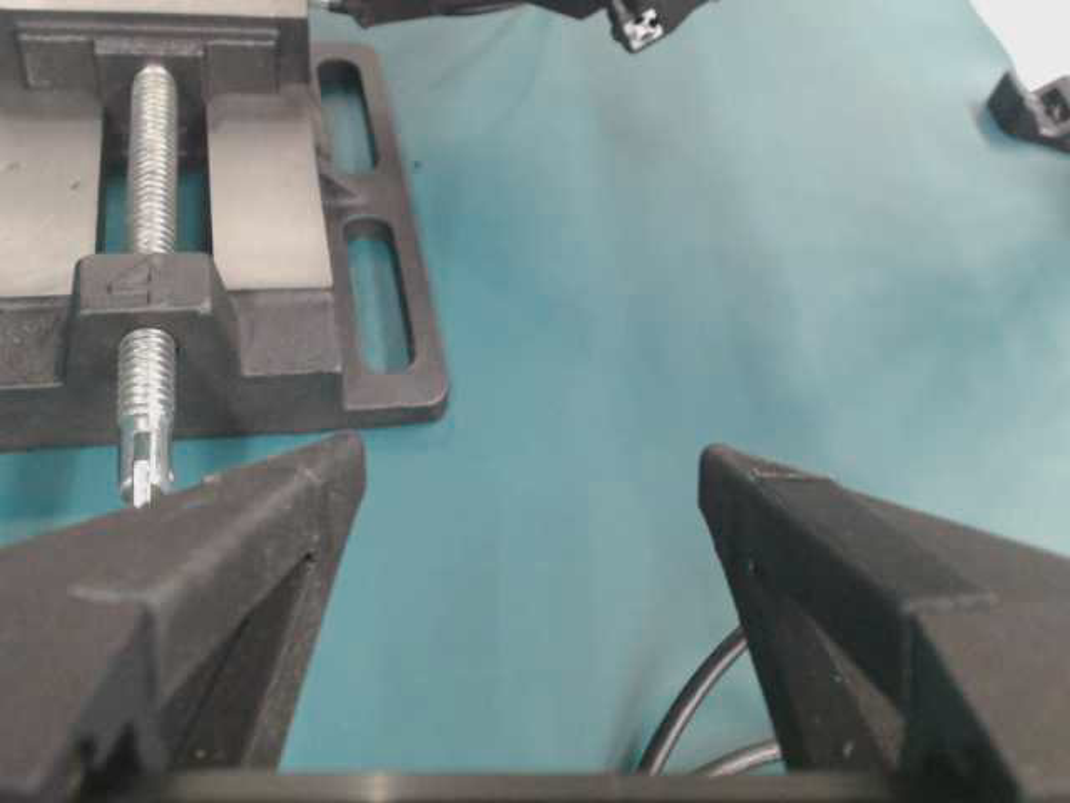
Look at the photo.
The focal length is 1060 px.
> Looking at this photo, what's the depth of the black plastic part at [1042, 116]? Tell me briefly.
48.9 cm.
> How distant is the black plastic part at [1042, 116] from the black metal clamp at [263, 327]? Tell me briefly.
Somewhere around 38.2 cm.
